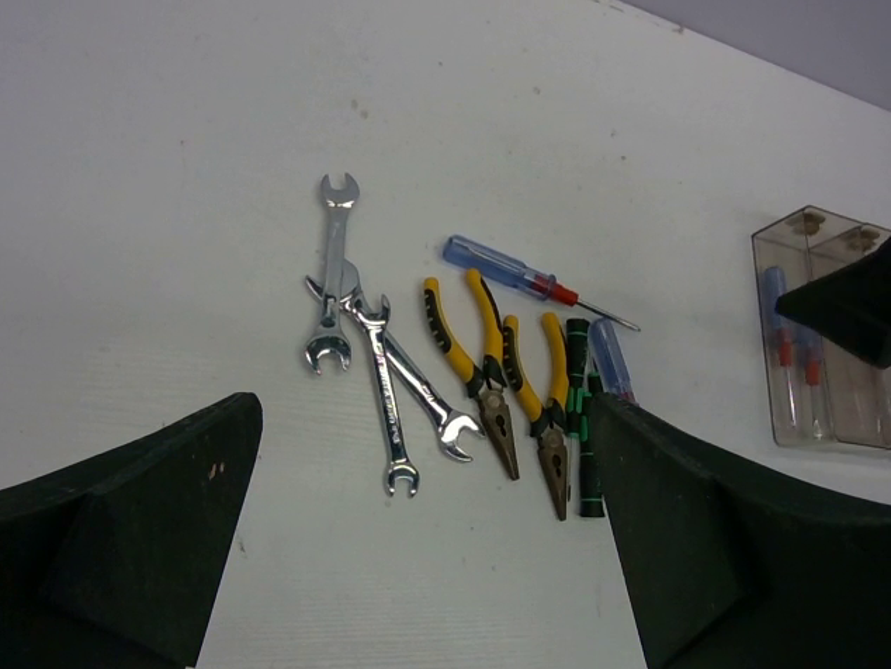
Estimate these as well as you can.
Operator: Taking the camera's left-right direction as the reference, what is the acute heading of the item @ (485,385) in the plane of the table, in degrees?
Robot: 71
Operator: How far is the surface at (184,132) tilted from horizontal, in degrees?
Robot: 0
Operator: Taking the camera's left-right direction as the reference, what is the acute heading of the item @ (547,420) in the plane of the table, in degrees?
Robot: 88
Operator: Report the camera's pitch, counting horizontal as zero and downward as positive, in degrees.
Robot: 64
